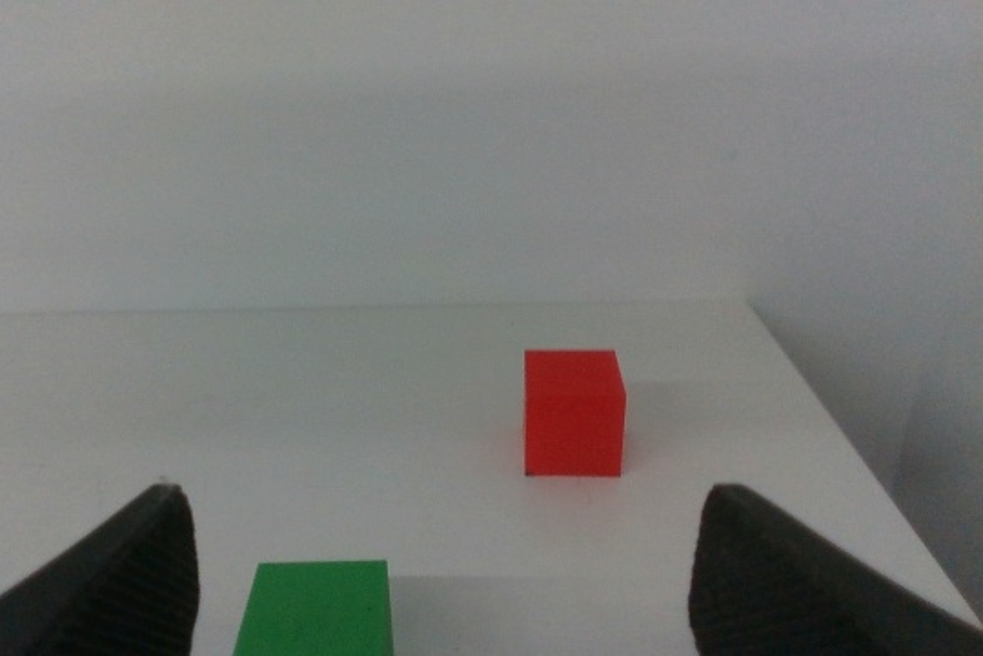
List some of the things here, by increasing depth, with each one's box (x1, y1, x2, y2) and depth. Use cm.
green cube: [233, 561, 393, 656]; 29.2 cm
red cube: [524, 350, 626, 476]; 41.7 cm

